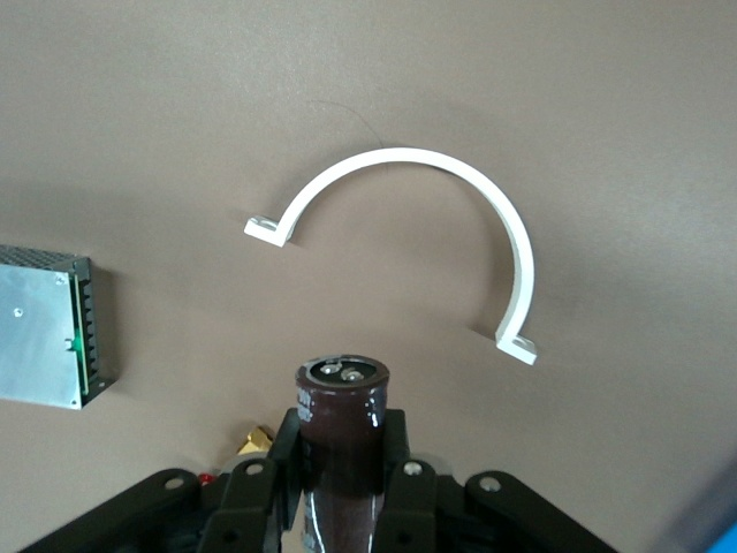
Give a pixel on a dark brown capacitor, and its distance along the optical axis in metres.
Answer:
(343, 404), 0.132 metres

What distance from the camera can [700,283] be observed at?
0.282 m

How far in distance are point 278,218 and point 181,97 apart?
0.307 ft

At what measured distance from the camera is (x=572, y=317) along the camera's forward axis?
29.5 cm

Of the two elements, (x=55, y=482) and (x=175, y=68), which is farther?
(x=55, y=482)

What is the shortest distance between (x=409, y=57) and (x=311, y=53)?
58 mm

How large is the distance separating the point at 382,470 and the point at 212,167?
22.3cm

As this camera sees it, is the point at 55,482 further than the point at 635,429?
Yes

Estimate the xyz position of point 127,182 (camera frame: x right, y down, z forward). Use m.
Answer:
(-0.161, -0.065, 0.292)

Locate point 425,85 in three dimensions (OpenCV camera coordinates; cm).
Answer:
(3.1, -11.5, 26.2)

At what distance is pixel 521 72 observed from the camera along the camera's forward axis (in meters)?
0.256

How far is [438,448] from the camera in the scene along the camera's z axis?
13.02 inches

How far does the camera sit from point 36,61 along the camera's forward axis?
0.274 meters

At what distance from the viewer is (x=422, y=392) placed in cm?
31.8

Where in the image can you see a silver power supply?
(46, 325)

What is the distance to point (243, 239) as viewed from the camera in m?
0.297

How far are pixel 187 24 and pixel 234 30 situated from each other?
2.9cm

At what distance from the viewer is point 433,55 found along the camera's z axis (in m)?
0.257

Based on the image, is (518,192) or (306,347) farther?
(306,347)
